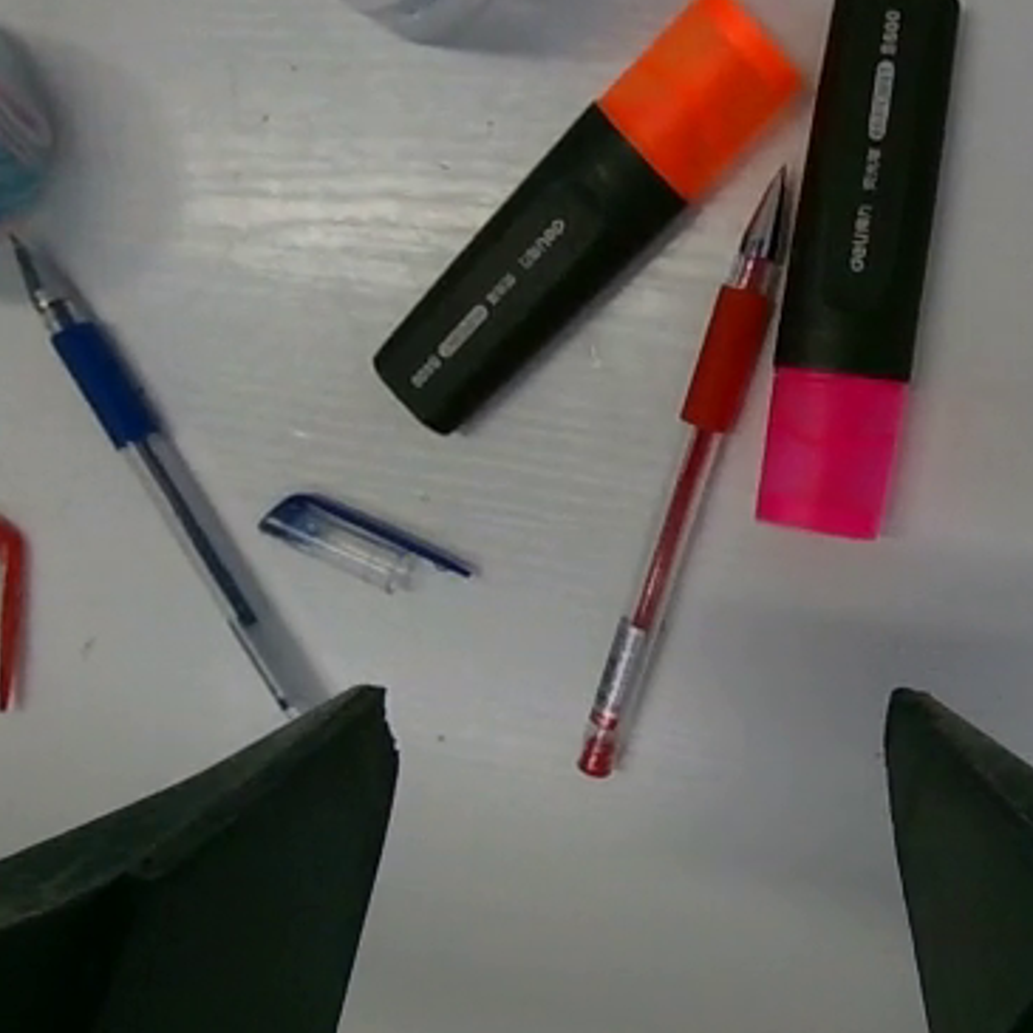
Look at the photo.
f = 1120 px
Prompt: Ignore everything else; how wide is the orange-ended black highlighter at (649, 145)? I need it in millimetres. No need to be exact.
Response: 26

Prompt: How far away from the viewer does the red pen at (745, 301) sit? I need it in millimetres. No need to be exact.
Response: 226

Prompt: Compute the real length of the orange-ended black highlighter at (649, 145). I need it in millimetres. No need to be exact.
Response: 104

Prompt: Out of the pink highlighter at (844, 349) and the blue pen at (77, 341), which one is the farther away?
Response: blue pen

